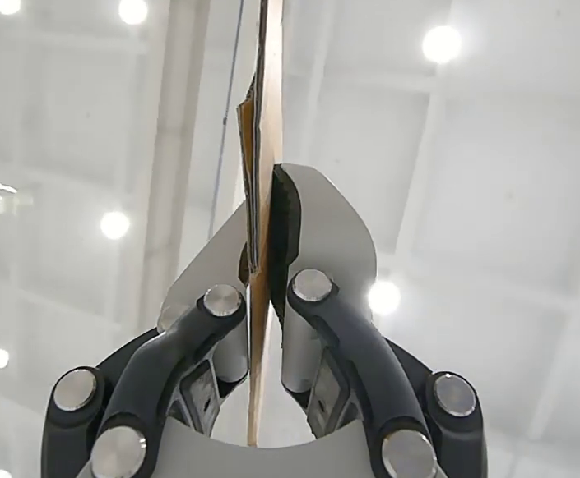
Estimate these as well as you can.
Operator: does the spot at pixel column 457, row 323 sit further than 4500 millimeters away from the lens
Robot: No.
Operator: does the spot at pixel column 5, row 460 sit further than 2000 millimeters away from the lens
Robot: Yes.
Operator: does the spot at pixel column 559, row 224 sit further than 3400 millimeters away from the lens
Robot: No.
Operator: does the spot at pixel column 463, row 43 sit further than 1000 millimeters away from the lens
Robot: Yes.
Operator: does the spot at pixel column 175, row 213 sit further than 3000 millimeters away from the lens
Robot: No.
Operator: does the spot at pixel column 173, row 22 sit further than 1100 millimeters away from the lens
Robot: Yes.
